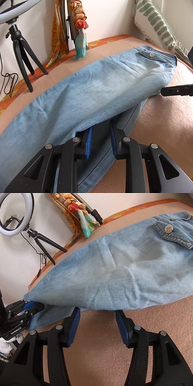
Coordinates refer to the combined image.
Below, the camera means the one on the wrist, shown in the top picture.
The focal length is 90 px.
Checking the jeans located at (87, 89) against the spot at pixel (152, 63), the one with less depth is the jeans located at (87, 89).
Between the spot at pixel (45, 146) and the spot at pixel (103, 90), the nearer to the camera turns out to be the spot at pixel (45, 146).
The spot at pixel (132, 69) is at a depth of 241 mm.
The spot at pixel (104, 68) is at a depth of 247 mm.
The vector from the jeans located at (87, 89) to the spot at pixel (152, 63) has a length of 221 mm.
The spot at pixel (115, 63) lies at roughly 249 mm from the camera.
Seen from the camera, the spot at pixel (51, 41) lies at a depth of 279 mm.
